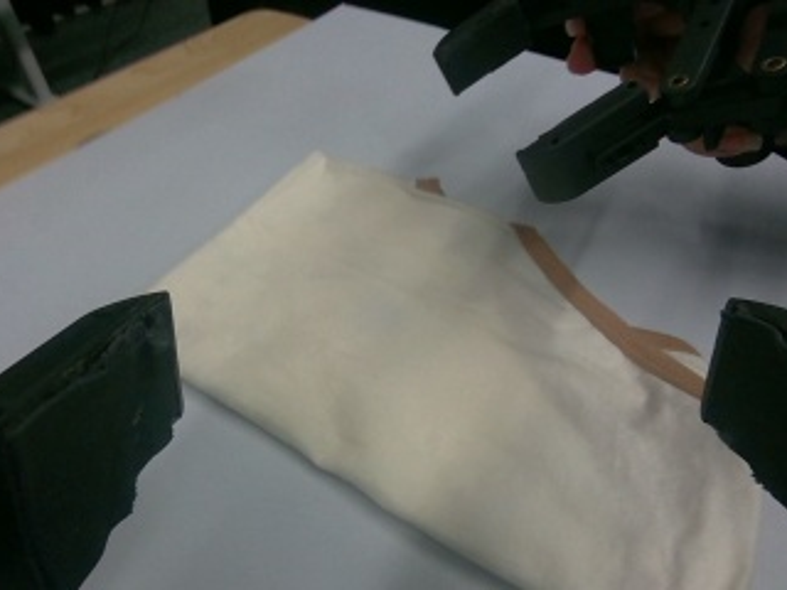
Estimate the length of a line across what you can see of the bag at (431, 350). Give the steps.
Real span ≈ 23.7 cm
Edges: (231, 223), (752, 554)
Span in pixels = √((752 − 231)² + (554 − 223)²) = 617 px
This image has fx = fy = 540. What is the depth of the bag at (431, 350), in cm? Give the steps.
Depth = focal length × real span ÷ span in pixels = 540 × 23.7 ÷ 617 = 20.7 cm
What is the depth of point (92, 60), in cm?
172.5
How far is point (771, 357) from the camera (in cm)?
7.5
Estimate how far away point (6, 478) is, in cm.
5.5
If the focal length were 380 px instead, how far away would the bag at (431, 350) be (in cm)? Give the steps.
Depth = focal length × real span ÷ span in pixels = 380 × 23.7 ÷ 617 = 14.6 cm
